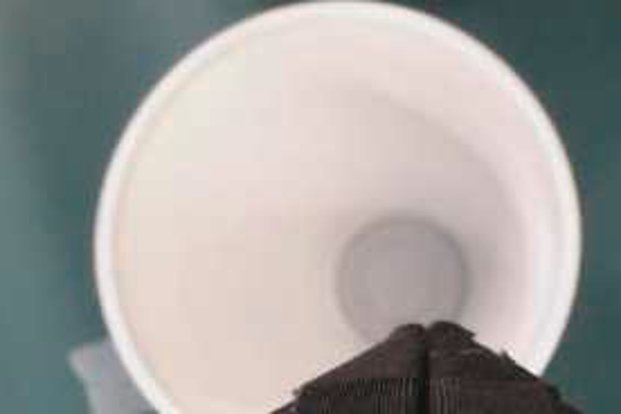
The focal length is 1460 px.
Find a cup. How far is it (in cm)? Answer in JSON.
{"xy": [338, 217], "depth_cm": 30.2}
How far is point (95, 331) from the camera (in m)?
0.31
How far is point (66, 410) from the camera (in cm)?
31.4
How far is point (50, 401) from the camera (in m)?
0.31
